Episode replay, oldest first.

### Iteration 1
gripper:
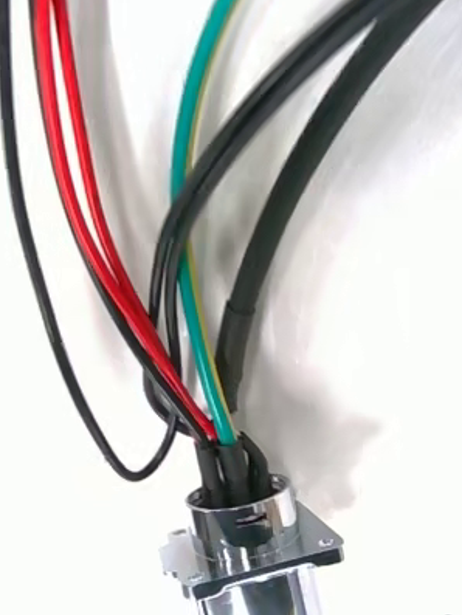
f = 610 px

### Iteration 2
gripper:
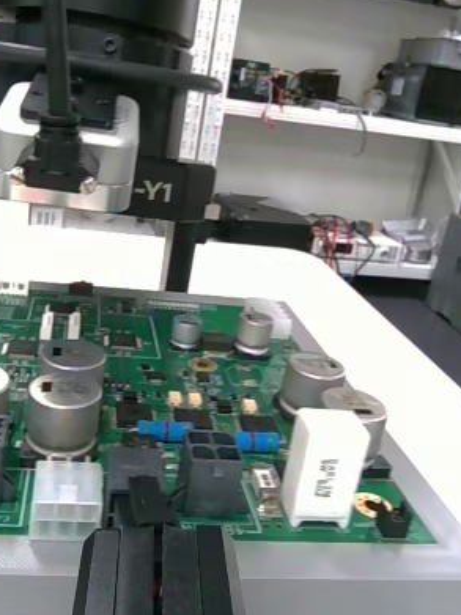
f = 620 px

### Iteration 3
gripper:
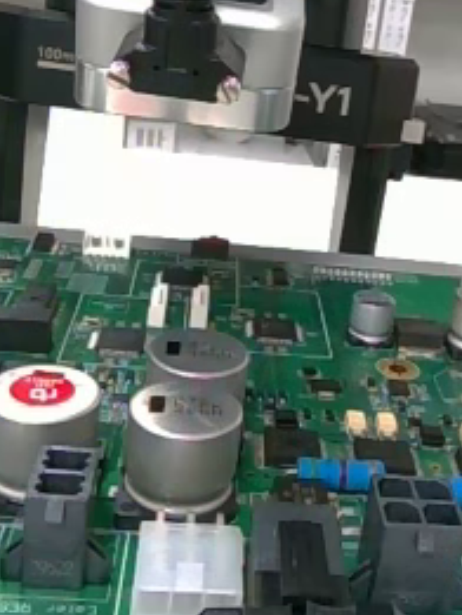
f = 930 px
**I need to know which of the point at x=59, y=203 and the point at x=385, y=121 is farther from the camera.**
the point at x=59, y=203

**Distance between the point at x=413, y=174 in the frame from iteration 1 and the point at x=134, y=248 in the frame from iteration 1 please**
48 millimetres

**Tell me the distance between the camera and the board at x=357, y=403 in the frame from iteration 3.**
191 millimetres

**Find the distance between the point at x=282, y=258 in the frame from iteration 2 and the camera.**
927 millimetres

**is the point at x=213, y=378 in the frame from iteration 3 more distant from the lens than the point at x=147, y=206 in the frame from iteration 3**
no

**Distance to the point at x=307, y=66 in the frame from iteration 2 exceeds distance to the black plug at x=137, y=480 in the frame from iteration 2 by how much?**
2709 millimetres

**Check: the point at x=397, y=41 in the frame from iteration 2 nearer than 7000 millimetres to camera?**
yes

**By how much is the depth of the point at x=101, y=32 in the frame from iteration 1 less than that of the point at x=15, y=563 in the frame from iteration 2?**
24 millimetres

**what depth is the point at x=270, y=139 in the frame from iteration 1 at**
101 millimetres

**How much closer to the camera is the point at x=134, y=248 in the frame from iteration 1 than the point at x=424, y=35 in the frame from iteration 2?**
2800 millimetres

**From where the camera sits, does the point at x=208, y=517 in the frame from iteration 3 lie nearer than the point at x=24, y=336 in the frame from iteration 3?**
yes

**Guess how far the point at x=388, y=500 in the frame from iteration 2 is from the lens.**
160 millimetres

